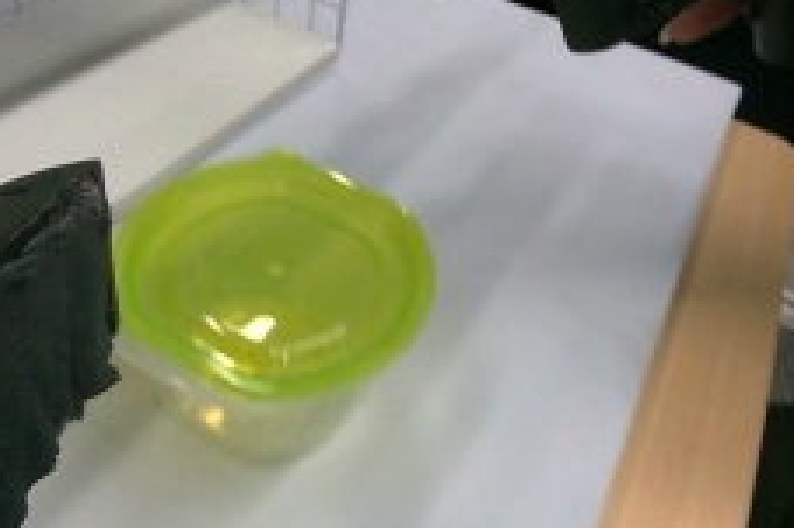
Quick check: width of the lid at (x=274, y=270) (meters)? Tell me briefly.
From the image, the width of the lid at (x=274, y=270) is estimated at 0.100 meters.

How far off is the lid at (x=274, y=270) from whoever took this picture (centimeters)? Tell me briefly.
The lid at (x=274, y=270) sits 25.6 centimeters from the camera.

